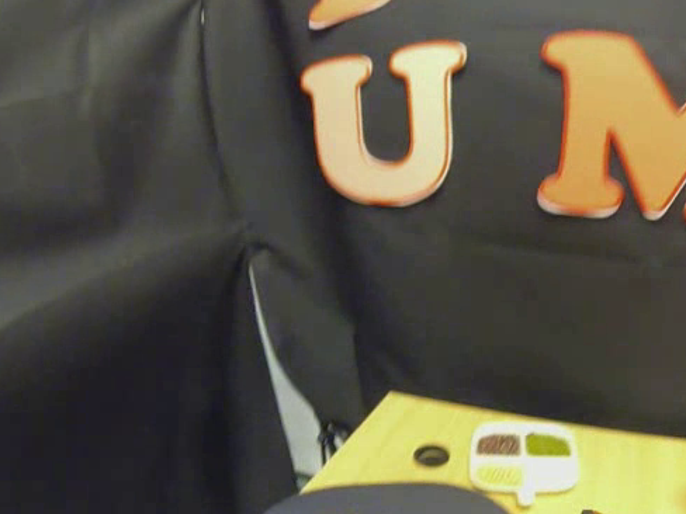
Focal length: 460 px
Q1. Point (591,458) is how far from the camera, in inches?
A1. 20.0 in.

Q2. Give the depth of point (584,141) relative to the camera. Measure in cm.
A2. 52.4 cm.

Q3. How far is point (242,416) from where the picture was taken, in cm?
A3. 103.2 cm.

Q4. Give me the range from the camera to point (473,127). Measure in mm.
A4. 625 mm.

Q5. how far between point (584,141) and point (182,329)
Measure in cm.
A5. 78.6 cm.

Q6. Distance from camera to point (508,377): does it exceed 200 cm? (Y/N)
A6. N.

